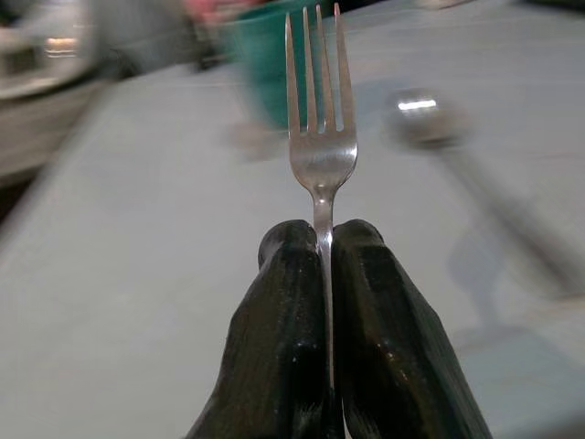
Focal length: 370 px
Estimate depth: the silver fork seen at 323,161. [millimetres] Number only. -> 120
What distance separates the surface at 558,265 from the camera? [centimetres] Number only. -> 14.8
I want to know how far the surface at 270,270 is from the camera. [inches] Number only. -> 2.9
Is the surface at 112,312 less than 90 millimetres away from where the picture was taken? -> nope
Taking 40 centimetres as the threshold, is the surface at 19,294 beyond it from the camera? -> nope
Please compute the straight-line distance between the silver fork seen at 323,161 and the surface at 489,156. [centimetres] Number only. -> 14.6
